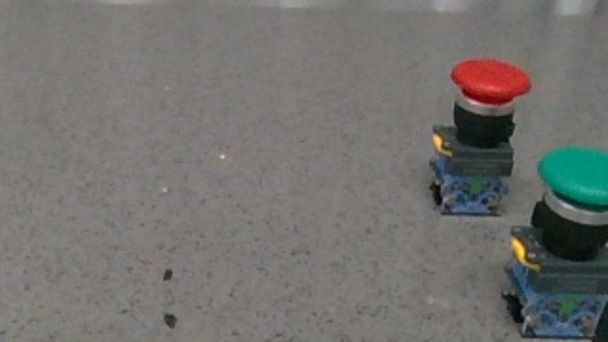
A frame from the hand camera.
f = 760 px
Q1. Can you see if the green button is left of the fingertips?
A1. no

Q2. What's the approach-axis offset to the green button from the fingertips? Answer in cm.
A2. 17.1 cm

